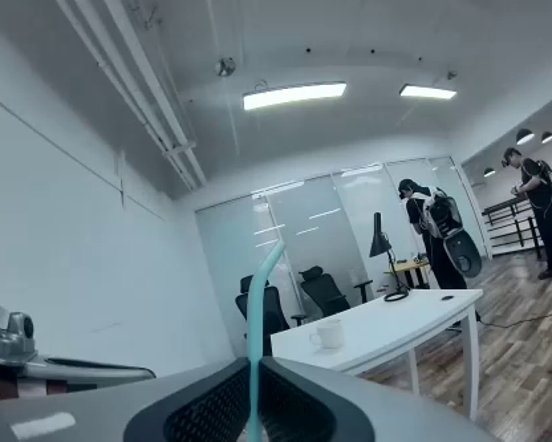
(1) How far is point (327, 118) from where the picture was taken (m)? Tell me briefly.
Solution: I'd estimate 3.38 meters.
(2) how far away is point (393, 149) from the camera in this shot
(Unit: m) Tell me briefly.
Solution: Point (393, 149) sits about 3.36 meters away.
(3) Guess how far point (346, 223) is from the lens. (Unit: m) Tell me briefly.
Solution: 2.89 meters.
